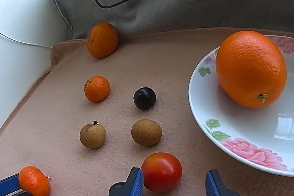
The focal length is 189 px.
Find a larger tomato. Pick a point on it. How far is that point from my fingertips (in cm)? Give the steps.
Where the fingertips would meet: at (173, 178), depth ≈ 12.9 cm
Larger tomato: at (161, 172), depth ≈ 12.7 cm
Ahead = object depth - fingertip depth = 12.7 - 12.9 = -0.2 cm
Right of the fingertips ≈ -0.9 cm
Down from the fingertips ≈ -0.4 cm
Distance = sqrt(ahead^2 + right^2 + down^2) = sqrt((-0.2)^2 + (-0.9)^2 + (-0.4)^2) = 1.0 cm
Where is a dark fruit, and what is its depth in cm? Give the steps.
Location: (144, 98)
Edges: (136, 106), (153, 90)
Apparent size = sqrt((153 - 136)^2 + (106 - 90)^2) = 23 px
Real size ≈ 2.5 cm
Distance from the camera = focal length * real size / apparent size = 189 * 2.5 / 23 = 20.5 cm
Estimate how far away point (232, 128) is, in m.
0.143
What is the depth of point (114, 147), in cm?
18.5
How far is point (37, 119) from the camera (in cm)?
27.0
